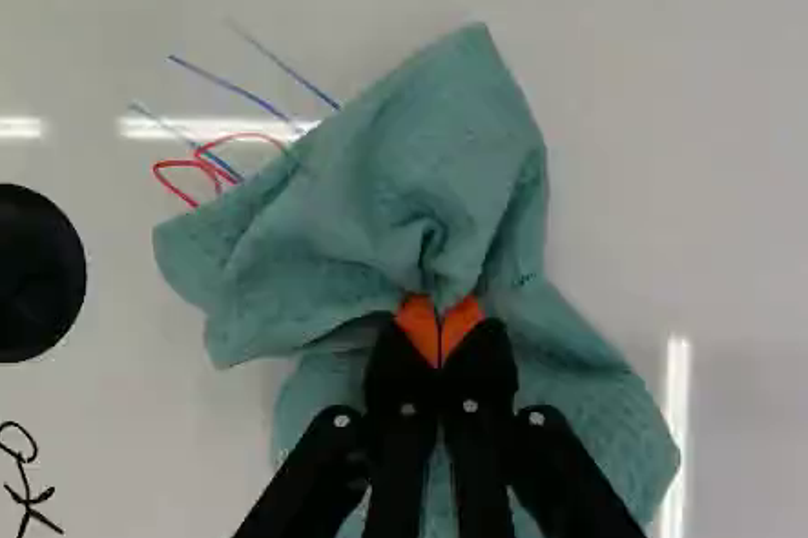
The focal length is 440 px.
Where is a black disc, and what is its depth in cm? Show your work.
Pixel: (2, 274)
Opposite edges: (4, 183), (4, 362)
Apparent size = 362 - 183 = 179 px
Real size ≈ 9.1 cm
Distance = focal length * real size / apparent size = 440 * 9.1 / 179 = 22.4 cm
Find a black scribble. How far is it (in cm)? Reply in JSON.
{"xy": [26, 484], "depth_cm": 22.1}
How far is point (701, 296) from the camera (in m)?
0.21
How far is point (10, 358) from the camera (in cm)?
21.9
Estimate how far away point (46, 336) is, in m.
0.22
